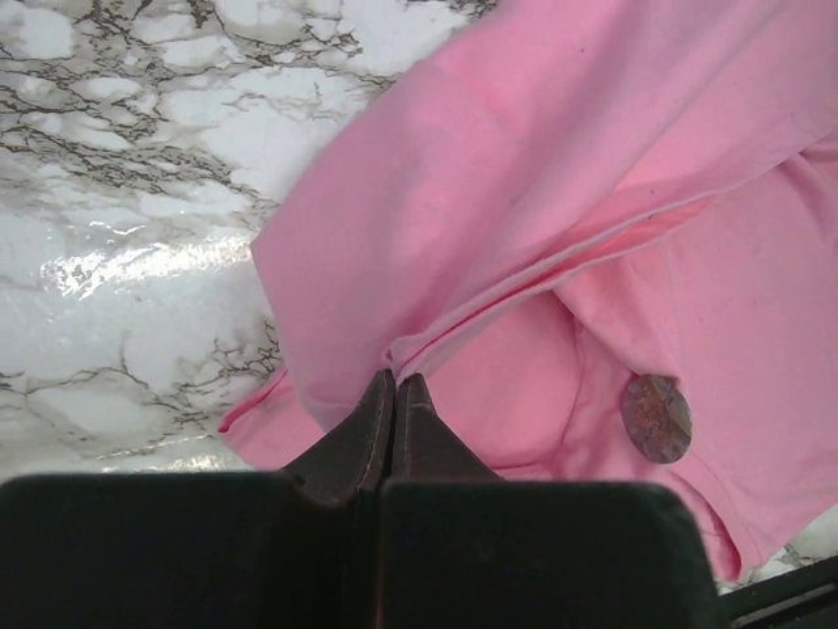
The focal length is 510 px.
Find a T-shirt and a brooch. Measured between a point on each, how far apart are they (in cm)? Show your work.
T-shirt: at (524, 197), depth ≈ 22.9 cm
Brooch: at (655, 419), depth ≈ 24.4 cm
Difference in the image plane ≈ 12.2 cm
Depth difference = 24.4 - 22.9 = 1.5 cm
Straight-line distance = √(difference in the image plane² + depth difference²) = √(12.2² + 1.5²) = 12.3 cm
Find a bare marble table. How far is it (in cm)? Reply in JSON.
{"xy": [117, 197], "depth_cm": 22.9}
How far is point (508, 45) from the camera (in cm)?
25.3
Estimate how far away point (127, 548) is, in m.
0.031
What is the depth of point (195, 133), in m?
0.236
